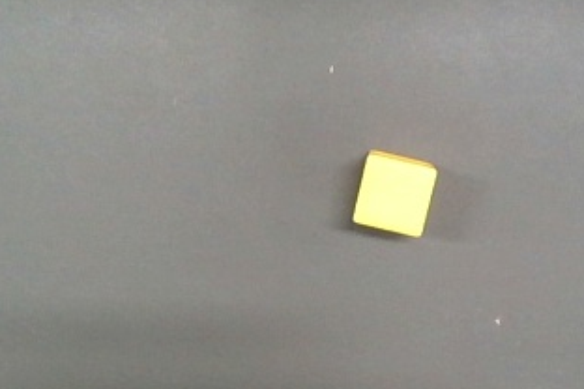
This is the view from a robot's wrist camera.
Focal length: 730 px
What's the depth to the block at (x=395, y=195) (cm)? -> 52 cm
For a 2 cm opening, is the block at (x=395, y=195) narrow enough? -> no
